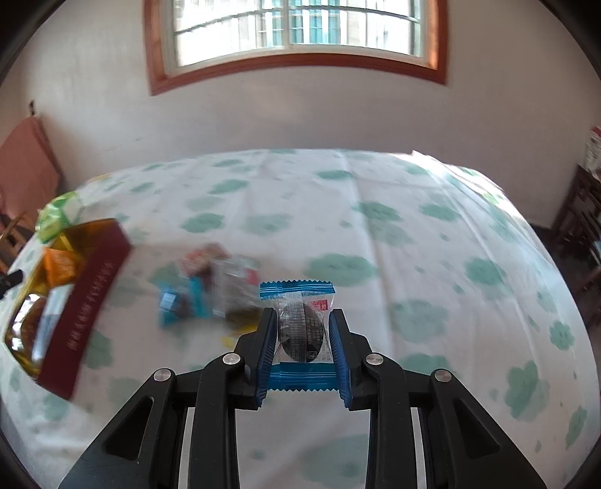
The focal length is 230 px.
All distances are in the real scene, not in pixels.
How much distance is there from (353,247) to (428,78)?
1.09 metres

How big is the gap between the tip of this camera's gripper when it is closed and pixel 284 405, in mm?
71

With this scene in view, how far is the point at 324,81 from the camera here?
0.83 metres

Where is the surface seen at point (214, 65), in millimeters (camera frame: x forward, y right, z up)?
(786, -425, 925)

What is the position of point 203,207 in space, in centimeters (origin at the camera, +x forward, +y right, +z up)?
(31.9, -14.5, 7.0)

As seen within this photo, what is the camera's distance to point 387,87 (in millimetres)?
808

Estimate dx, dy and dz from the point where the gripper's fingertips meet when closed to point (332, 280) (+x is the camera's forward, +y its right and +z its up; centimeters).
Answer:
(8.8, 2.8, 1.2)

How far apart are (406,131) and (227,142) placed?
911 millimetres

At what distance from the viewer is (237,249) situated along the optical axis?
9.92 inches

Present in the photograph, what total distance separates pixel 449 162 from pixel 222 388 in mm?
1353

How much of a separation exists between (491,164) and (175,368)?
1.56 metres

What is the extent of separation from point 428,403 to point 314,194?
0.30 metres

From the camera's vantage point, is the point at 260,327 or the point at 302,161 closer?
the point at 260,327

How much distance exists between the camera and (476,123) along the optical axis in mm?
806

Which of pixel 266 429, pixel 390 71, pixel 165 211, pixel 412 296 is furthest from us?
pixel 390 71

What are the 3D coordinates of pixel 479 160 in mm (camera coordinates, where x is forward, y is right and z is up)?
(935, 1000, 531)

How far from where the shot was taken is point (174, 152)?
1109 millimetres

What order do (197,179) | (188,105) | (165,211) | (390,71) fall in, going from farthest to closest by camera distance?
1. (188,105)
2. (390,71)
3. (197,179)
4. (165,211)

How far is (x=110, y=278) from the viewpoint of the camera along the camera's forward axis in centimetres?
21.2

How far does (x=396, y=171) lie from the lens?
1.290ft

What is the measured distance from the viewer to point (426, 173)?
396 millimetres

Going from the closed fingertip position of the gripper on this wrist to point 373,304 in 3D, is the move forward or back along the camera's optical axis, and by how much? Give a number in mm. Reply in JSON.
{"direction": "forward", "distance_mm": 67}

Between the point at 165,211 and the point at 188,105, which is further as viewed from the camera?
the point at 188,105

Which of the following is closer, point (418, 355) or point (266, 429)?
point (266, 429)

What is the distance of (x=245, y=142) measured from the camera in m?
1.07

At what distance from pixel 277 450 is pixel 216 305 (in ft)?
0.39

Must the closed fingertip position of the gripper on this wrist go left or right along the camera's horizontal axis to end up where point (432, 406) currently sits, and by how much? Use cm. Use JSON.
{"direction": "right", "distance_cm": 4.4}
